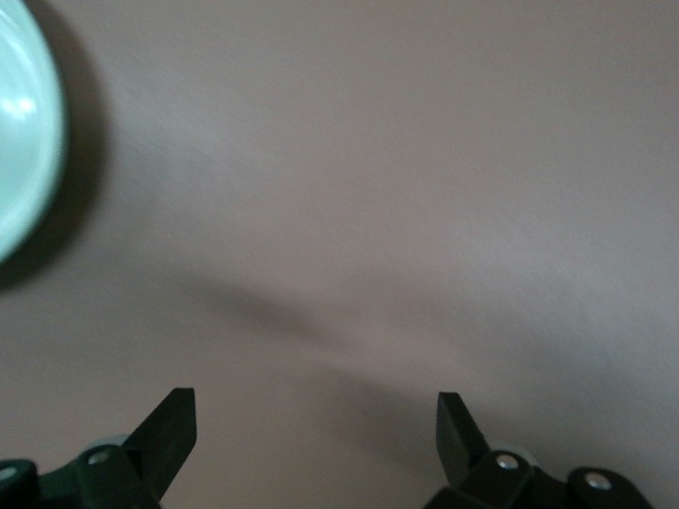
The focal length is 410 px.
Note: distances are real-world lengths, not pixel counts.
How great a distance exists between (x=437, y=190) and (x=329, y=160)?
6.5 centimetres

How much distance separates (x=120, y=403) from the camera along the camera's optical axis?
0.25 metres

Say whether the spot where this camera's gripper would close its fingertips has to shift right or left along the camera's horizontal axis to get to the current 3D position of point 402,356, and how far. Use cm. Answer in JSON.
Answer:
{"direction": "right", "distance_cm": 4.6}

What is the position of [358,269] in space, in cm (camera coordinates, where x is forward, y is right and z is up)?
(24.2, 0.9, -0.6)

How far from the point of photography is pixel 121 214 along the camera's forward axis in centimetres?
24.2

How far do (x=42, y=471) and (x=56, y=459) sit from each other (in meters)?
0.01

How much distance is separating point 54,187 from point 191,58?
105mm

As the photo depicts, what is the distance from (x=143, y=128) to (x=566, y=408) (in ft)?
0.99

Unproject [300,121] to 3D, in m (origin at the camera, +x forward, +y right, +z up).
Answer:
(0.236, -0.024, 0.079)

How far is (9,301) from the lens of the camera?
24.8 cm

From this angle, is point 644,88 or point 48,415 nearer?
point 644,88

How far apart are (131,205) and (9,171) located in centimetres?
6.9

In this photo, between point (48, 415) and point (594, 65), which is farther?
point (48, 415)

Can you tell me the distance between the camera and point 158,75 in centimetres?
23.5

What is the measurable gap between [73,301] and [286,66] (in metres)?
0.19

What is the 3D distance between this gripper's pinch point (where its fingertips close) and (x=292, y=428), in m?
0.10

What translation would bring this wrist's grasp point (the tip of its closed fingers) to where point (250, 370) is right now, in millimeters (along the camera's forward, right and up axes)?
(85, -45, -5)

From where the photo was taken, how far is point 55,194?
0.790 feet

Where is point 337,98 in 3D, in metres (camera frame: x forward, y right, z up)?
(0.235, -0.003, 0.092)

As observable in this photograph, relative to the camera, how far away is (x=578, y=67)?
0.23 m

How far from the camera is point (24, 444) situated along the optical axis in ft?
0.84

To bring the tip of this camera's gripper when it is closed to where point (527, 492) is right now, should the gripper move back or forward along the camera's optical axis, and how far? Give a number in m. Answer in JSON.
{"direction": "back", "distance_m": 0.068}

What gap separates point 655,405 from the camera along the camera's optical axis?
0.808 feet

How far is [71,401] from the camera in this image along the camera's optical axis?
25.3 cm
